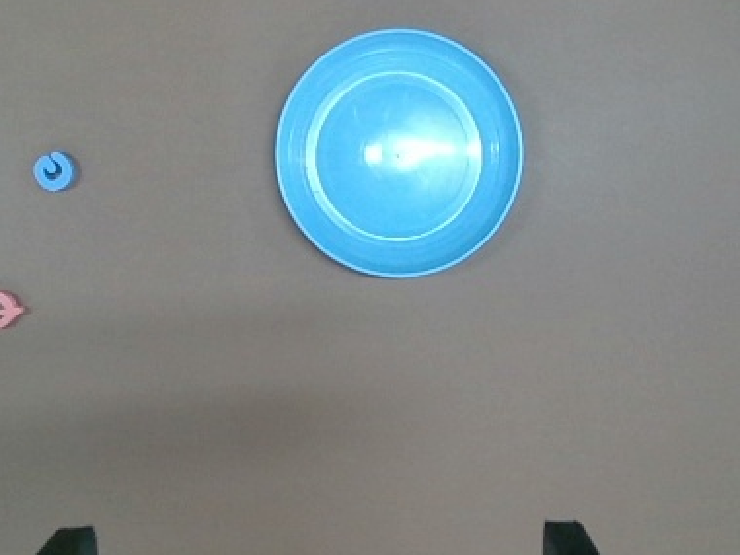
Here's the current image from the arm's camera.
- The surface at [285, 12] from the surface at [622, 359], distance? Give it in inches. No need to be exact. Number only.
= 16
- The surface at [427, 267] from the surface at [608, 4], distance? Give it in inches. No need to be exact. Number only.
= 10
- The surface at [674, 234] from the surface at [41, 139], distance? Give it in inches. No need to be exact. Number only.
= 21
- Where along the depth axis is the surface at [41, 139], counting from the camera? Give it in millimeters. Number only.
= 627
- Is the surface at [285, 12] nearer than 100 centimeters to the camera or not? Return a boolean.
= True
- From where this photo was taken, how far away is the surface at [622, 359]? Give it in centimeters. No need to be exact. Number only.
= 64
